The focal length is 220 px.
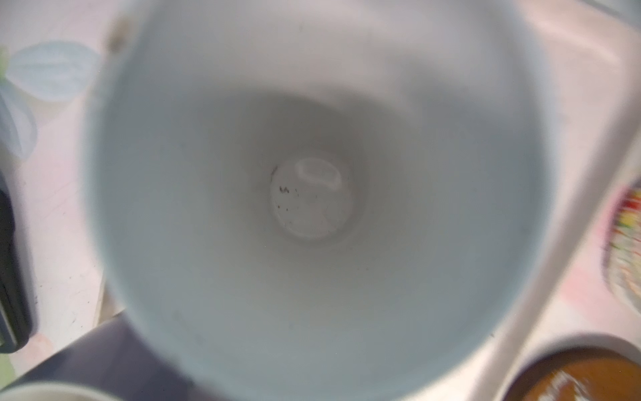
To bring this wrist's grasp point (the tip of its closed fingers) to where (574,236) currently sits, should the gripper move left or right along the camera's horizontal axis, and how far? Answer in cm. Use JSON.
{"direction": "right", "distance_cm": 17.1}

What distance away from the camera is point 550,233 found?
0.481ft

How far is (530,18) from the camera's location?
0.127 metres

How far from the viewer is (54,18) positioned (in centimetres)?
13.7

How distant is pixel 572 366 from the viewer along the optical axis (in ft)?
0.486

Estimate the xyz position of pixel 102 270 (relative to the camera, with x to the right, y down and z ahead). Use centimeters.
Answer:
(-15.0, 3.4, 16.0)

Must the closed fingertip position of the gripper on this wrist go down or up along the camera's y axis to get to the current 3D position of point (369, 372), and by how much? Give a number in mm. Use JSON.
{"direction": "down", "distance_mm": 51}

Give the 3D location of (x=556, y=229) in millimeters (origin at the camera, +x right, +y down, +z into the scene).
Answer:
(159, 7, 146)

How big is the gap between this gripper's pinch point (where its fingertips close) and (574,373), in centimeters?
18.9

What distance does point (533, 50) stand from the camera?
13.1 centimetres

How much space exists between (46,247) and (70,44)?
12.8cm

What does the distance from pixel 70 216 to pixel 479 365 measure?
1.005ft

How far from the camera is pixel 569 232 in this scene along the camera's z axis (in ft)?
0.478

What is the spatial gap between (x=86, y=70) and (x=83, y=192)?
0.073 metres

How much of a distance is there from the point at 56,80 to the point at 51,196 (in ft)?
0.233

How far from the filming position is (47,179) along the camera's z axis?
0.501 feet

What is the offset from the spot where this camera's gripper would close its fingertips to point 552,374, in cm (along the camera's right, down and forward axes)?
(16.2, 4.6, 5.5)

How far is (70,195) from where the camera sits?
0.154 m

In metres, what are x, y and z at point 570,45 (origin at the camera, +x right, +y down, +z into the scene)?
(0.149, -0.093, 0.130)

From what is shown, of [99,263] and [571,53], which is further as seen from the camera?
[99,263]

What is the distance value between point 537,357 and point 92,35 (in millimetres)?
356

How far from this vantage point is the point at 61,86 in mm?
143

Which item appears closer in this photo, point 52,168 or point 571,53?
point 571,53

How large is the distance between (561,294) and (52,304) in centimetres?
36.3
